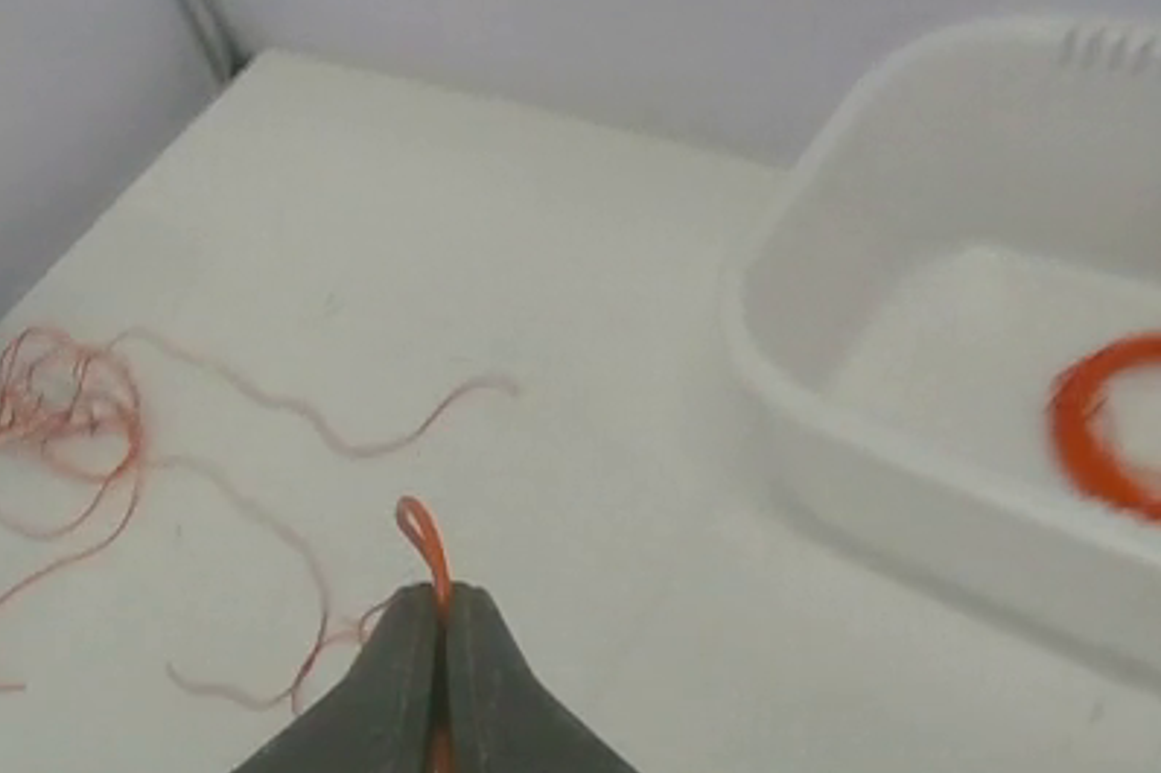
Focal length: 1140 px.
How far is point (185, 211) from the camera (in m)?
0.925
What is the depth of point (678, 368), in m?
0.709
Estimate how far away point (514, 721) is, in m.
0.096
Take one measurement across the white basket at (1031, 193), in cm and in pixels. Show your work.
Physical size ≈ 30.3 cm
Edge pixels: (1051, 21), (1051, 628)
Size in the image = 628 − 21 = 607 px
